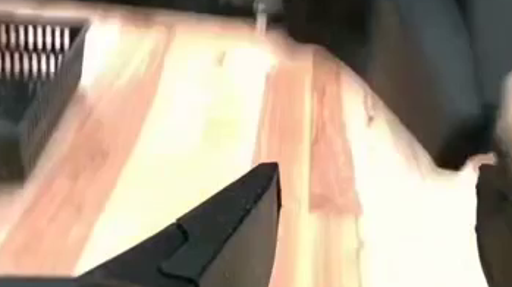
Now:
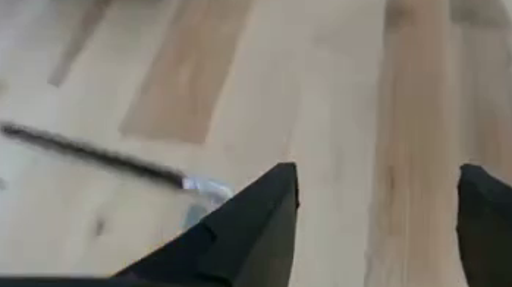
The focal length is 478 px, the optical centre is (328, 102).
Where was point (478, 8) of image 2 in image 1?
[334, 193]
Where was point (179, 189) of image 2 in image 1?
out of view
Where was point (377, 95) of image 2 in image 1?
out of view
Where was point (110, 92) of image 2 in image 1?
out of view
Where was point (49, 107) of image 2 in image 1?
out of view
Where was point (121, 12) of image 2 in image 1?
out of view
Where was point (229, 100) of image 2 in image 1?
out of view
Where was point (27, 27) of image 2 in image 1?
out of view
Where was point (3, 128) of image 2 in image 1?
out of view
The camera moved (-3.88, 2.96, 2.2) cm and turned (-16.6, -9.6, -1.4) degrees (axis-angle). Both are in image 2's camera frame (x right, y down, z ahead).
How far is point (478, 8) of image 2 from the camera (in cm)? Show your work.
Same point in image 1: (334, 193)
Lens distortion: small
With the camera's turn undone = (334, 193) rotated by (16.6, 9.6, 1.4) degrees = (414, 54)
Shift in x = 414 − 478 = -64 px
Pixels from centre = 414 − 328 = 86 px
Depth = (focal length × move right − pixels from centre × move ahead) ÷ shift = (478 × (-3.88) − 86 × 2.2) ÷ (-64) = (-1854.64 − 189.2) ÷ (-64) = -2043.84 ÷ (-64) = 31.9 cm
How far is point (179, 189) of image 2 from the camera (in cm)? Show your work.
Same point in image 1: out of view, so can't triangulate
Depth ≈ 22.9 cm
